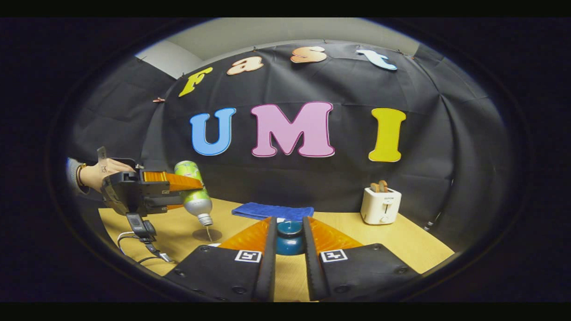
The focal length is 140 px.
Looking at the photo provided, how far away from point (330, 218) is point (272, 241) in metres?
0.506

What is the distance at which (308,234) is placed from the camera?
9.9cm

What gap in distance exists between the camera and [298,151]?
580 mm

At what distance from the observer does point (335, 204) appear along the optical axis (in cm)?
57.3

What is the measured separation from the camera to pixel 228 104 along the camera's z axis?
0.629 metres

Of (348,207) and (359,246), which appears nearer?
(359,246)

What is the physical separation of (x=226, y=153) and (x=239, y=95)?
13.75 inches

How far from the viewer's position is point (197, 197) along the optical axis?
228 mm

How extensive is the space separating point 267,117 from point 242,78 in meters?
0.332

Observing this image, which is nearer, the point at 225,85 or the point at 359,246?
the point at 359,246

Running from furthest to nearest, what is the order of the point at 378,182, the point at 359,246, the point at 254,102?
the point at 254,102 → the point at 378,182 → the point at 359,246

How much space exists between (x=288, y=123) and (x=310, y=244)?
54.4 centimetres

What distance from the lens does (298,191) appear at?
61.1 centimetres

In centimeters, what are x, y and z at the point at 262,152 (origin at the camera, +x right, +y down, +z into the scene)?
(-10.2, -4.2, 62.2)

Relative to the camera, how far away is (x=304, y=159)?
0.578m

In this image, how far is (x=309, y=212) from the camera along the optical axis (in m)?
0.559

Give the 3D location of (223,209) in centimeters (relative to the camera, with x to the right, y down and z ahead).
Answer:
(-31.1, 26.9, 61.5)

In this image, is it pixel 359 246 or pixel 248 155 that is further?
pixel 248 155

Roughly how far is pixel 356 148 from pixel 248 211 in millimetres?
566

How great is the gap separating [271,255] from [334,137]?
531 mm

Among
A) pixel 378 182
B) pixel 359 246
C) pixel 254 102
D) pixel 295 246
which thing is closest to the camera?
pixel 359 246

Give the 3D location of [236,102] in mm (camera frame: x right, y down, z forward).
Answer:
(-243, -334, 616)

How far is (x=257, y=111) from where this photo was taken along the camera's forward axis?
595 mm
